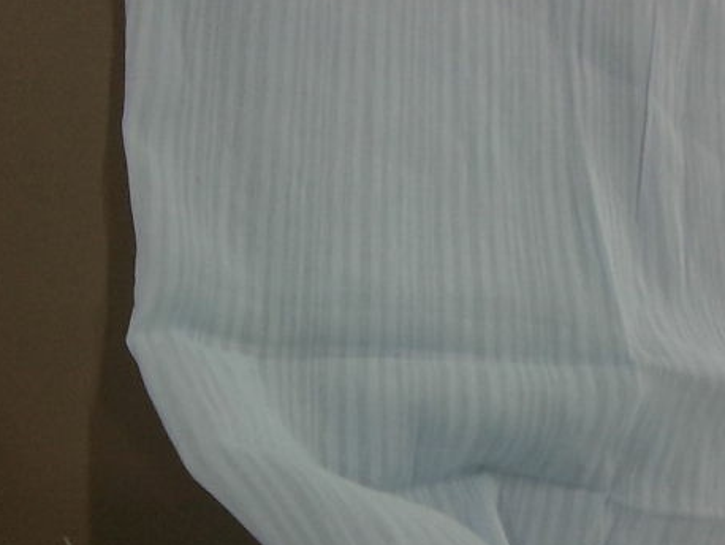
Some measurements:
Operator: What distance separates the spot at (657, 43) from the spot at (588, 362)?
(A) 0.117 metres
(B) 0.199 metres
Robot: (A) 0.117 metres
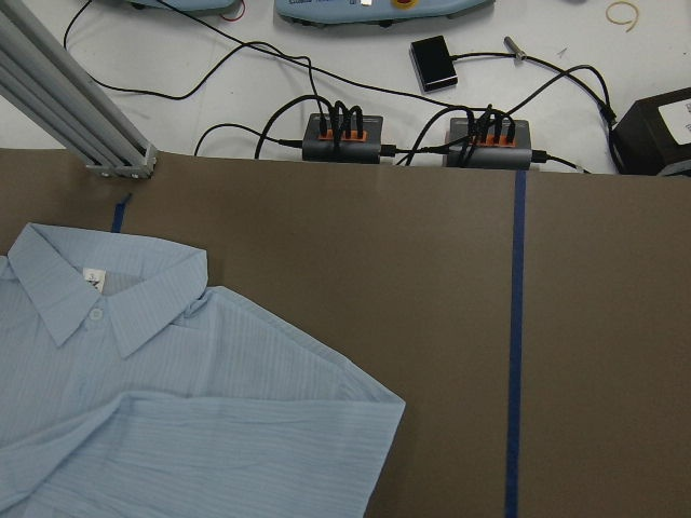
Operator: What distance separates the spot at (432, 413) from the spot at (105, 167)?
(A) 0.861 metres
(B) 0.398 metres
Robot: (B) 0.398 metres
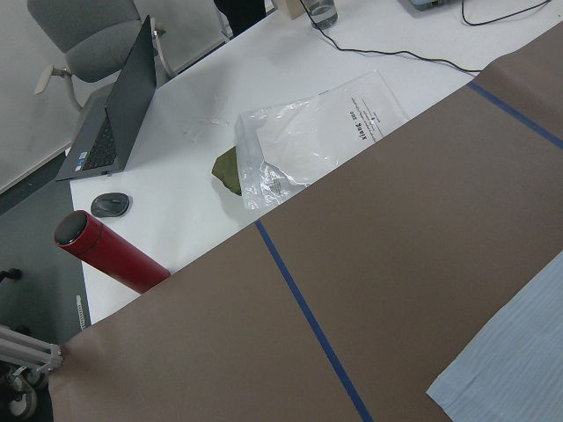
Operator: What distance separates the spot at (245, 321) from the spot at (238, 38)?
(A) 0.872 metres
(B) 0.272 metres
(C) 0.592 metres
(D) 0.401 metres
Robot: (A) 0.872 metres
